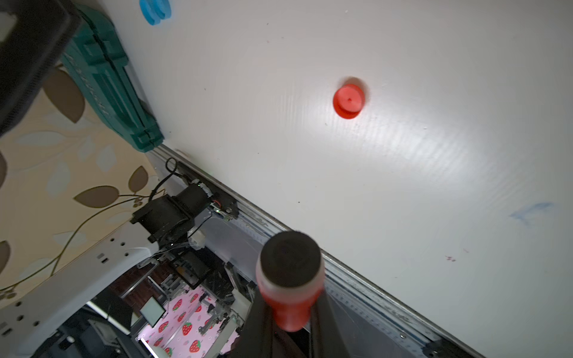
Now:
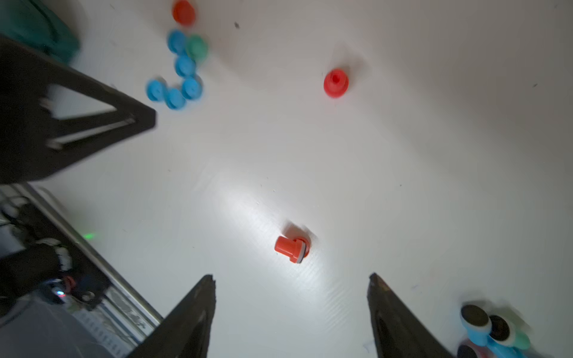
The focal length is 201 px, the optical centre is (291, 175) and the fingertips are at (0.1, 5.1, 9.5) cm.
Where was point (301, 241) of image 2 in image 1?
[353, 89]
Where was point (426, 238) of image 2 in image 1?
out of view
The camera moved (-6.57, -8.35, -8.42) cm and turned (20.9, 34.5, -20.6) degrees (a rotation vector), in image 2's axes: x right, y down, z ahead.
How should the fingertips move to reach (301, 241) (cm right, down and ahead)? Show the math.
In image 1: (353, 89)
Lens distortion: small, but non-square pixels can throw off triangulation
Depth by eye ≈ 26.0 cm
Right of the camera ≈ 1.4 cm
Down from the camera ≈ 8.0 cm
From the fingertips = (right, down, depth) - fingertips = (1.4, 8.0, 26.0) - (0.1, 5.1, 9.5) = (1.3, 2.9, 16.5) cm
If I closed now, would that point be between the fingertips? no
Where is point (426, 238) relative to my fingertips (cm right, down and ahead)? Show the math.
In image 1: out of view, so can't triangulate
Depth by eye ≈ 23.9 cm
Right of the camera ≈ 16.1 cm
Down from the camera ≈ 7.0 cm
From the fingertips = (right, down, depth) - fingertips = (16.1, 7.0, 23.9) - (0.1, 5.1, 9.5) = (16.0, 1.9, 14.4) cm
If I closed now, would that point be between the fingertips? no
